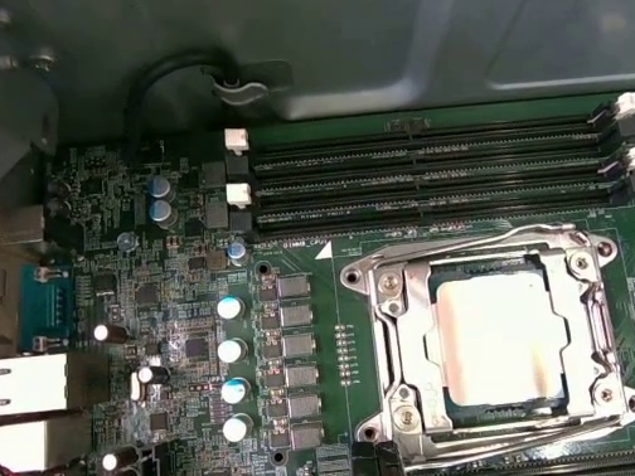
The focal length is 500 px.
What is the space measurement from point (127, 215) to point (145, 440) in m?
0.082

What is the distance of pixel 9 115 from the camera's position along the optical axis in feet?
0.458

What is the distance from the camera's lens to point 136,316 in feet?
0.600

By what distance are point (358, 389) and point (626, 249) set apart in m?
0.113

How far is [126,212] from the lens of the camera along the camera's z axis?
19.3 cm

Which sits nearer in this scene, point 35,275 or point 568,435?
point 568,435

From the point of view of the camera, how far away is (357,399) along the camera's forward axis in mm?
172

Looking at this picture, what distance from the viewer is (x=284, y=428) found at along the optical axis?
0.559 ft

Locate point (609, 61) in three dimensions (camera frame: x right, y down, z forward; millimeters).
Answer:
(106, -64, 179)

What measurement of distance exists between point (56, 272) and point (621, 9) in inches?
8.22

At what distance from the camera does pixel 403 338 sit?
0.171 meters

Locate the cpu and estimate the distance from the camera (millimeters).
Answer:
[500, 336], 167 millimeters

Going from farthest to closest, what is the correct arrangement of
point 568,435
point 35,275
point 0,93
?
point 35,275
point 568,435
point 0,93

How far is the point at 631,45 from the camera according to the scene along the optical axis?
0.171 meters

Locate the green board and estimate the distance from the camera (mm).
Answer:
[316,464], 167 mm

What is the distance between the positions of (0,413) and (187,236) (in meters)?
0.081

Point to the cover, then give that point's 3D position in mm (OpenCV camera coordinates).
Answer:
(581,290), at (95, 19, 173)

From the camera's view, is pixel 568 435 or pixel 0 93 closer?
pixel 0 93

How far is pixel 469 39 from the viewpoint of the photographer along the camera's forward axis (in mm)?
162

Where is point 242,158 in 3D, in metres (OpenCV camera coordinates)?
(-0.026, -0.027, 0.175)
